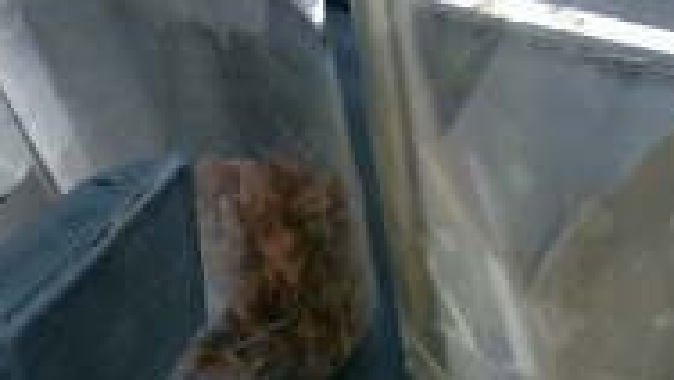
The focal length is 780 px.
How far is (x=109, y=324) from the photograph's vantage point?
0.081 m

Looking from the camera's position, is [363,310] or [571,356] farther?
[363,310]

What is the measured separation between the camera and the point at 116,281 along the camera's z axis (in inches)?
3.21

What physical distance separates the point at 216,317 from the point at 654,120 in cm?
12.2

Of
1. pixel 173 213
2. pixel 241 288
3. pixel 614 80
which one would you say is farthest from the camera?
pixel 241 288

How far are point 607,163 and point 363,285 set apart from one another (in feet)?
0.427

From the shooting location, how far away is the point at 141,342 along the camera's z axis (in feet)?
0.288

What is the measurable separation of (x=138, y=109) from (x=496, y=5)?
0.080 m

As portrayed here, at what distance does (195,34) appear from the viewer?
0.129m

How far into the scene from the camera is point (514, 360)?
0.346 feet

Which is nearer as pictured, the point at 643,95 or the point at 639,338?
the point at 643,95

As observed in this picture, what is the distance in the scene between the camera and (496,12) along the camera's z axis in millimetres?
72

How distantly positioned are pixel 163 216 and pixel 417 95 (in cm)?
3.1

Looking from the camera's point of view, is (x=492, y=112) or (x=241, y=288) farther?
(x=241, y=288)

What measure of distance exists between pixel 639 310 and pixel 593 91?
1.26 inches

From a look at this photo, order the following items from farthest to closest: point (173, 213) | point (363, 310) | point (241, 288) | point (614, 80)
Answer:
point (363, 310)
point (241, 288)
point (173, 213)
point (614, 80)

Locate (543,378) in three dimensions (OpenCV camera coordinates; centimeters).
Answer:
(2.8, 2.6, 10.5)

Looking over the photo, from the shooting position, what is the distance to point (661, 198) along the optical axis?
80 mm

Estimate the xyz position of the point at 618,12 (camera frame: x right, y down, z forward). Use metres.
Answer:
(0.025, -0.016, 0.067)

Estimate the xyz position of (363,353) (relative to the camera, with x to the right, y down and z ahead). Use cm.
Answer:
(0.8, 4.3, 20.9)

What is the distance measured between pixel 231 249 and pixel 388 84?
0.080 metres

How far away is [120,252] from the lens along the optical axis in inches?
3.25

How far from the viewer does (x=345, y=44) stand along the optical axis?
1.006ft
